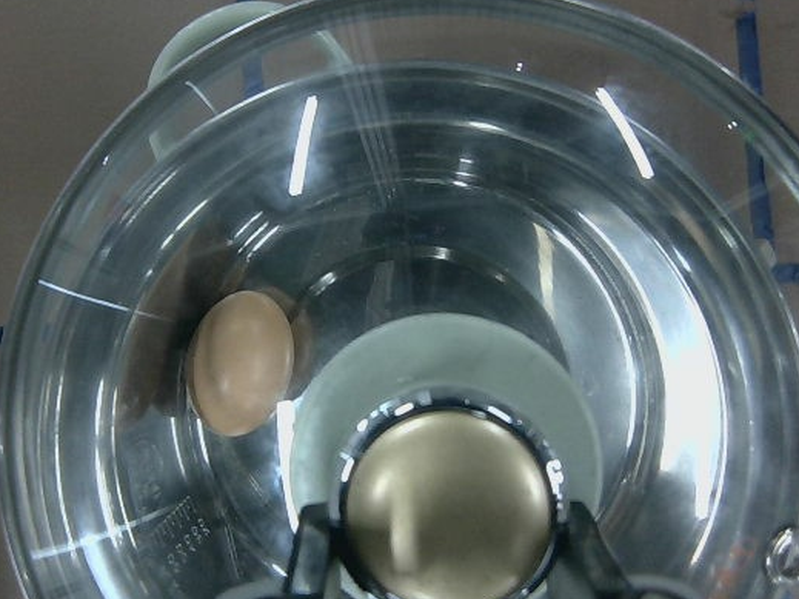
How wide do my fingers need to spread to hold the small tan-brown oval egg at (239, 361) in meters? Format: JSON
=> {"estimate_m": 0.040}
